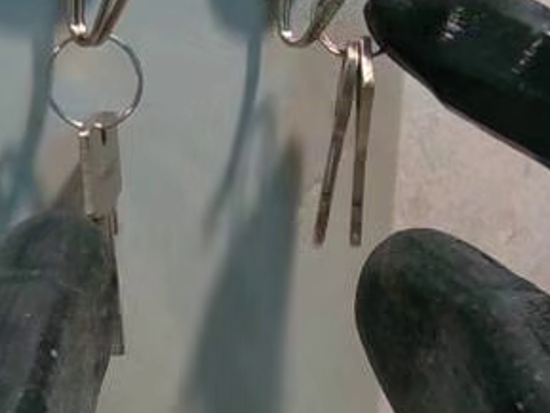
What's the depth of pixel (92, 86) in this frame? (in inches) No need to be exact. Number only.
7
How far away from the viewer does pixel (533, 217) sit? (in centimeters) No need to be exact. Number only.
34
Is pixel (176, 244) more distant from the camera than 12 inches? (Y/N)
N
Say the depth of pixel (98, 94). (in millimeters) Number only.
169
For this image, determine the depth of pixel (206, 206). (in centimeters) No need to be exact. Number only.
20
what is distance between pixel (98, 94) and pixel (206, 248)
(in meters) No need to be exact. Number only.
0.05
